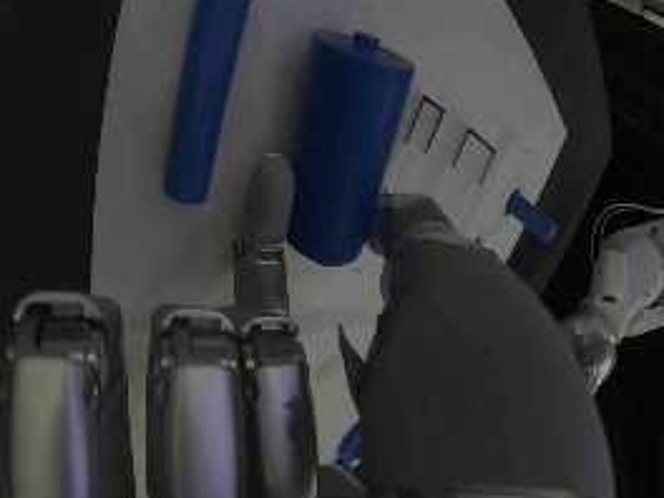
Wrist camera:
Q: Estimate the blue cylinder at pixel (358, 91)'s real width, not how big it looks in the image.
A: 3.2 cm
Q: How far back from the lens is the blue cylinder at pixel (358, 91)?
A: 9.9 cm
